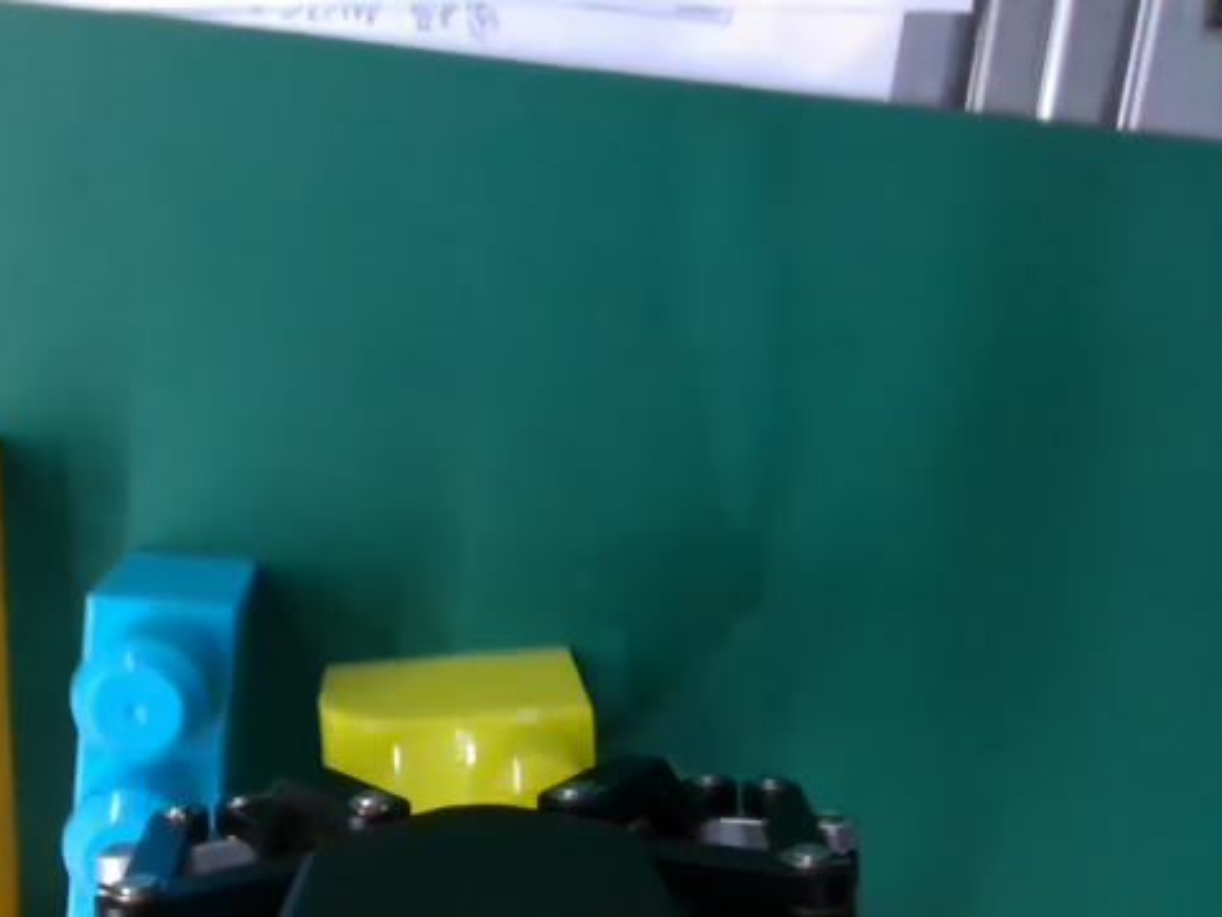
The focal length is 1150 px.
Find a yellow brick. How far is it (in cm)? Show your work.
Position in the image: (462, 729)
Opposite edges: (324, 742), (591, 724)
Span in pixels = sqrt((591 - 324)^2 + (742 - 724)^2) = 268 px
Real span: about 6.0 cm
Distance = focal length * real span / span in pixels = 1150 * 6.0 / 268 = 25.7 cm
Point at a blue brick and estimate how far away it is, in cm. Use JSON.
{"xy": [151, 689], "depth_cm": 22.9}
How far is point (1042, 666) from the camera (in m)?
0.30
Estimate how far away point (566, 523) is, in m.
0.29
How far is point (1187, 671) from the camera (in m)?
0.31
